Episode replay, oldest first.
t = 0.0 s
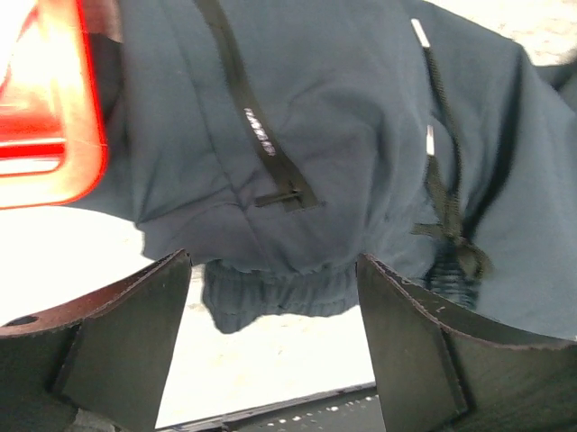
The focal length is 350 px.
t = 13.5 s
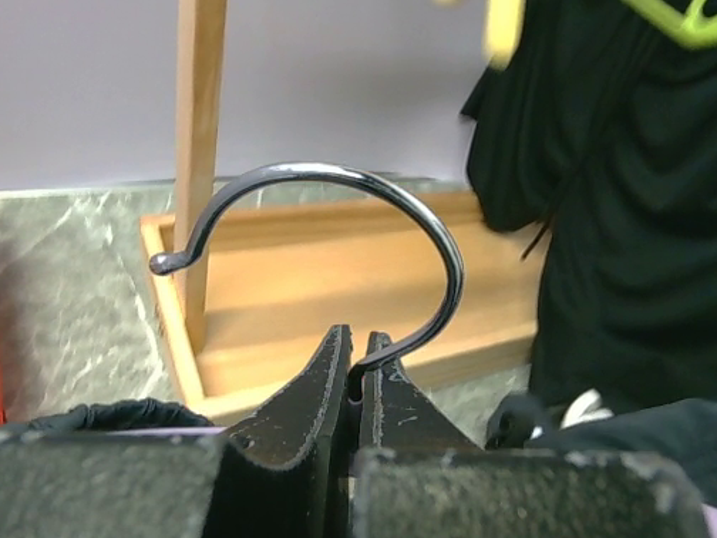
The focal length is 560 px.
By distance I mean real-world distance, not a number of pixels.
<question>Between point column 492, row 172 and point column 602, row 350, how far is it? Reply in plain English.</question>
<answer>Straight line: 10.8 inches.</answer>
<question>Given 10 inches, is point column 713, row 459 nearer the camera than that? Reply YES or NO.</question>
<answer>YES.</answer>
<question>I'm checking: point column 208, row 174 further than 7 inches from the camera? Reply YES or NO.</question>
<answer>YES.</answer>
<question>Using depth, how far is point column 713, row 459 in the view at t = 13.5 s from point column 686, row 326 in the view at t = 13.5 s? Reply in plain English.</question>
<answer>About 14.5 inches.</answer>
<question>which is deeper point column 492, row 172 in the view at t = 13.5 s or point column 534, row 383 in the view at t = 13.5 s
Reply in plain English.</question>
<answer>I'd go with point column 492, row 172 in the view at t = 13.5 s.</answer>
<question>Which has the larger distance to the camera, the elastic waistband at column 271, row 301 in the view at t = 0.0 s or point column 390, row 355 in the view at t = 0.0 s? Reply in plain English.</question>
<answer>Looks like the elastic waistband at column 271, row 301 in the view at t = 0.0 s.</answer>
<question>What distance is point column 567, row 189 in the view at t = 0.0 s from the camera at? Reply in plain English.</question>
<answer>8.9 inches or so.</answer>
